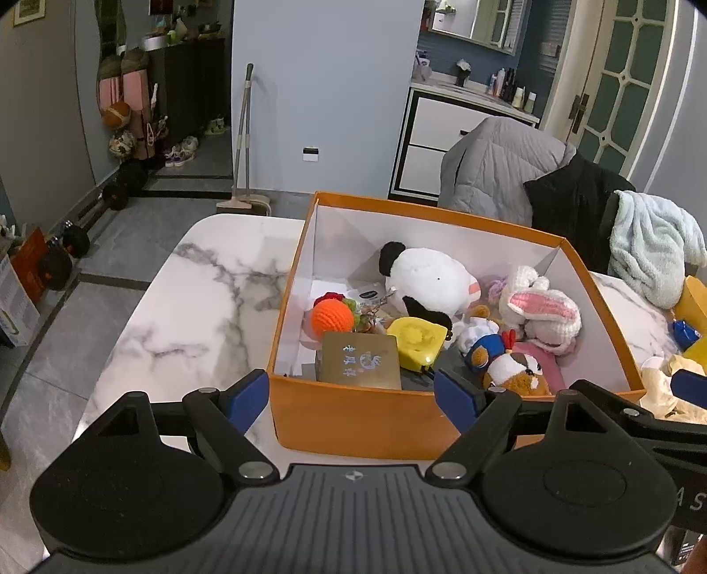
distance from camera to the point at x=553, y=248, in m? ~0.343 m
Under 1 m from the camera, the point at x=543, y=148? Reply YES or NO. YES
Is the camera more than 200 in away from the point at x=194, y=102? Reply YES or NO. NO
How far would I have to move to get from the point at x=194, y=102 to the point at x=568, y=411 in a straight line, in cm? ~328.5 cm
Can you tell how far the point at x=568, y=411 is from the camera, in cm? ~7.6 cm
